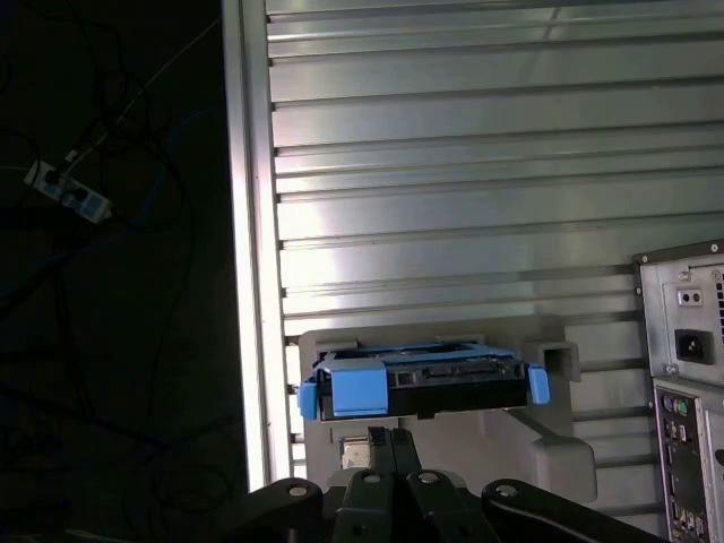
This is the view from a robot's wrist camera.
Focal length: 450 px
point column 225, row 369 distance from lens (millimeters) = 1180
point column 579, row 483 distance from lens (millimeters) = 222
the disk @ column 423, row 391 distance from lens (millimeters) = 214
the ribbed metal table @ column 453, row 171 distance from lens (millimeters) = 380
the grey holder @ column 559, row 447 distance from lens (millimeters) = 226
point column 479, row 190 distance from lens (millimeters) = 379
